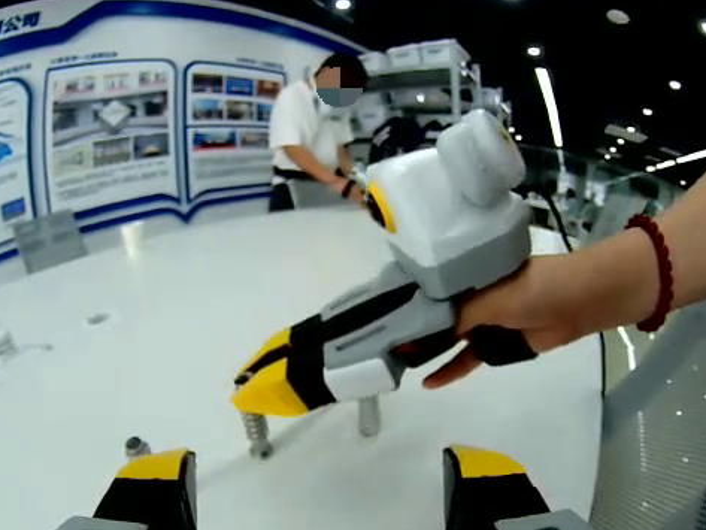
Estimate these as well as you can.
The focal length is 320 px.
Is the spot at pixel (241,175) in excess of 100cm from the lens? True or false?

true

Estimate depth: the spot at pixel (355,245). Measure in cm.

78.7cm

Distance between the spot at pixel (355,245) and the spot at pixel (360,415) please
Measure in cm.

57.9cm

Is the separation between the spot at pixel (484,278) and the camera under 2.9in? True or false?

false

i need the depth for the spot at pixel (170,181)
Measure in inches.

76.0in

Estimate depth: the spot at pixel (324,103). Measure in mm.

1398mm

